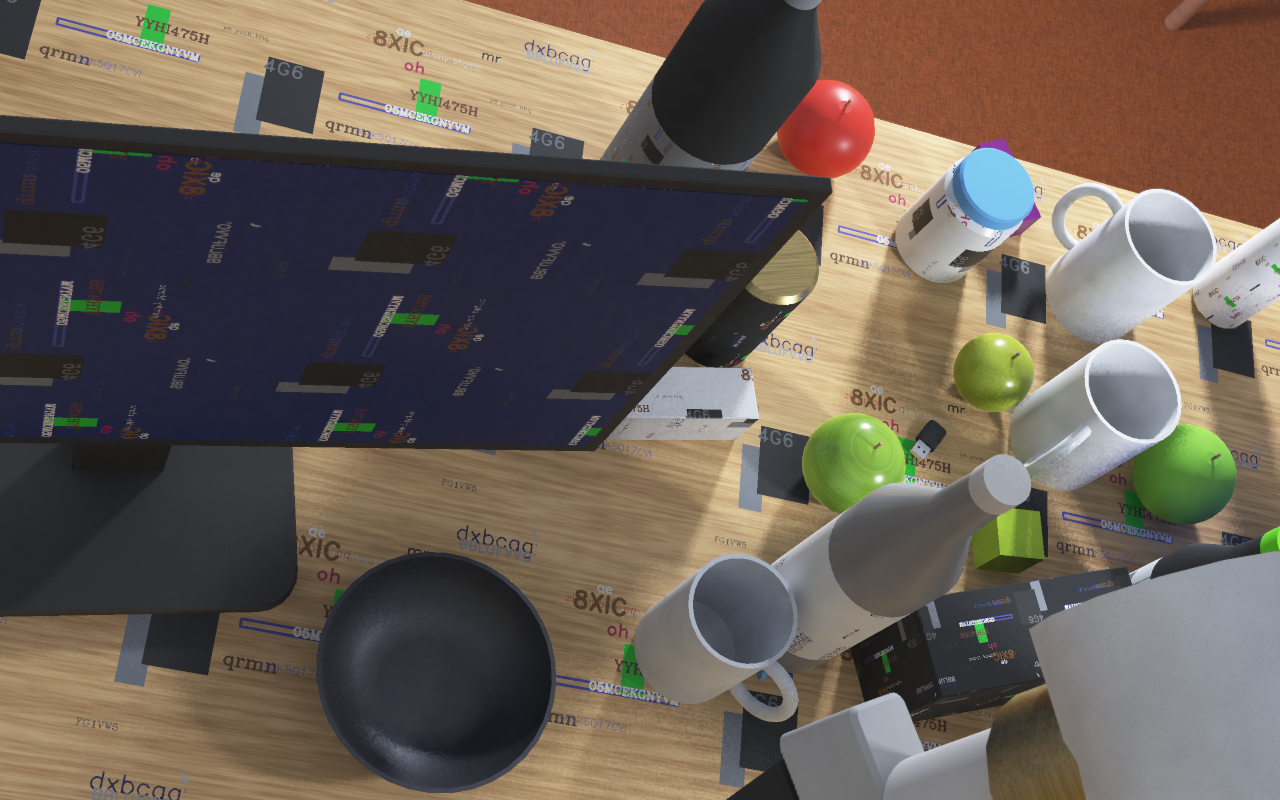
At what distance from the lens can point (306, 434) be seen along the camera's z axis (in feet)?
3.500

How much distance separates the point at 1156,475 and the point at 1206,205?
1.576 m

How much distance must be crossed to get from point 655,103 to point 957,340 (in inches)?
13.86

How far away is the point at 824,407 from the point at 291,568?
42.0cm

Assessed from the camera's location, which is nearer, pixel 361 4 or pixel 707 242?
pixel 707 242

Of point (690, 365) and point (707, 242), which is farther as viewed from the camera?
point (690, 365)

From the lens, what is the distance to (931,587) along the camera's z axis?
3.504 feet

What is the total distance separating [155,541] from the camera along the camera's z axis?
1111 millimetres

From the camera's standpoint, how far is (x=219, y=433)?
1.050 metres

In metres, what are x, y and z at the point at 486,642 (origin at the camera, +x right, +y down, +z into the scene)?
(-0.100, 0.158, 1.160)

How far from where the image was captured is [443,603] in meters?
1.156

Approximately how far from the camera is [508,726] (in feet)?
3.723

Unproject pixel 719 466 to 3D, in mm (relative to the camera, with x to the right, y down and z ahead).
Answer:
(57, 48, 1278)

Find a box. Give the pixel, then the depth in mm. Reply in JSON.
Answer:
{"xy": [971, 644], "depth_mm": 1176}

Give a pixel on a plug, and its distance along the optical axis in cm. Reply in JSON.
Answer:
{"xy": [928, 440], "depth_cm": 133.6}

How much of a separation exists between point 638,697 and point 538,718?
0.093m

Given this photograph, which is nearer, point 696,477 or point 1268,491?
point 696,477

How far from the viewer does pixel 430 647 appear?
1152 millimetres

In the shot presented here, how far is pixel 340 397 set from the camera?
1.017 meters
